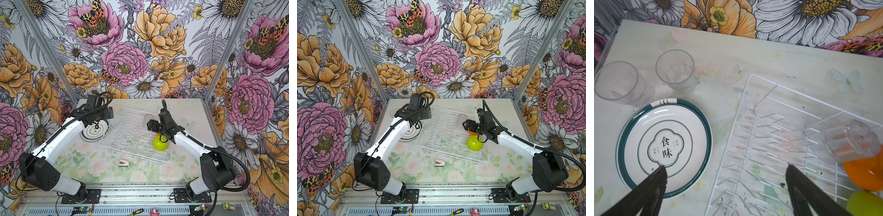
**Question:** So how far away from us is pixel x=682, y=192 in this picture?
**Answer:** 23.9 cm or so.

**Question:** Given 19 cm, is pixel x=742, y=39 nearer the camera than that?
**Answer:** No

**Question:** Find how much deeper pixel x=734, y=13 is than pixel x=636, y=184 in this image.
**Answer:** 13.9 cm.

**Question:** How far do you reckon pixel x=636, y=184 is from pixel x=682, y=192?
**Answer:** My estimate is 9.2 cm.

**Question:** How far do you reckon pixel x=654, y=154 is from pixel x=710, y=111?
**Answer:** The distance is about 15.8 cm.

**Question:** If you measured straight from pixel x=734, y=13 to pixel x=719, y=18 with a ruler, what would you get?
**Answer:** Straight line: 4.9 cm.

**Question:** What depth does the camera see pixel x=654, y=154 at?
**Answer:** That's 25.6 cm.

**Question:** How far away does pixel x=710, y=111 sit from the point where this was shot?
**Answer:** The camera is 33.2 cm from pixel x=710, y=111.

